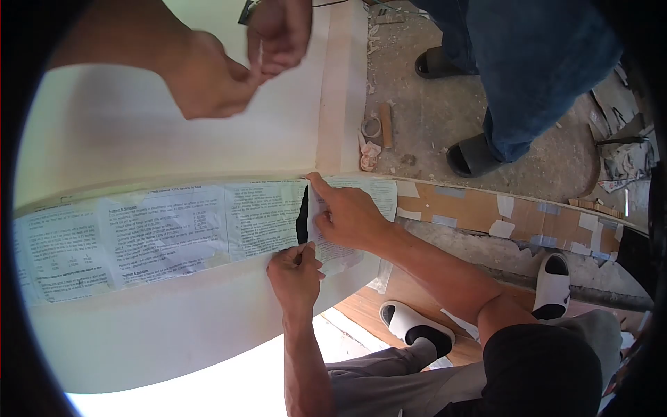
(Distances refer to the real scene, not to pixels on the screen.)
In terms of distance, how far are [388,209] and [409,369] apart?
1.383ft

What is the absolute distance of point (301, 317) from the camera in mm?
268

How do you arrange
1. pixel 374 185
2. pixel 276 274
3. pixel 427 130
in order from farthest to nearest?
pixel 427 130 > pixel 374 185 > pixel 276 274

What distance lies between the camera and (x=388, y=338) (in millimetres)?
667

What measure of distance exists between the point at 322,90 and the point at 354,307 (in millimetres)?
839

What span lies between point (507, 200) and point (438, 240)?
24.5cm

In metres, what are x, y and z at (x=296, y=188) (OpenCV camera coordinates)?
(-0.066, -0.041, 0.315)

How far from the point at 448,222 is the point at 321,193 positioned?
0.36m

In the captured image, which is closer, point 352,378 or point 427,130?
point 352,378

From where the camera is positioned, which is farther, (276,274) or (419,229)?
(419,229)

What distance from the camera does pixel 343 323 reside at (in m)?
0.79

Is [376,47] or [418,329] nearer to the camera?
[418,329]

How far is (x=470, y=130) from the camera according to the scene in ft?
1.83

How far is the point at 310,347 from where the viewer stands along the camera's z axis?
0.27 meters

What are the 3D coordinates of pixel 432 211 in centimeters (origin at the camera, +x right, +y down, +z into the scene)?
(24.1, -1.1, 52.3)

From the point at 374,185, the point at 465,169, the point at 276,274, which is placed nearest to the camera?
the point at 276,274

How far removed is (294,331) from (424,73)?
80.8 cm

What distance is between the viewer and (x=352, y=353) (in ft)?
2.55

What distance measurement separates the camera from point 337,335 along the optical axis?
811 mm

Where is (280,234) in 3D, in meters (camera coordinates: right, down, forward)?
(-0.087, 0.028, 0.306)

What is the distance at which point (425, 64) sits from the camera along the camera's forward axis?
0.55m

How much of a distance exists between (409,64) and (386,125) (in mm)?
271

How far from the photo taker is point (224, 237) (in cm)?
23.4
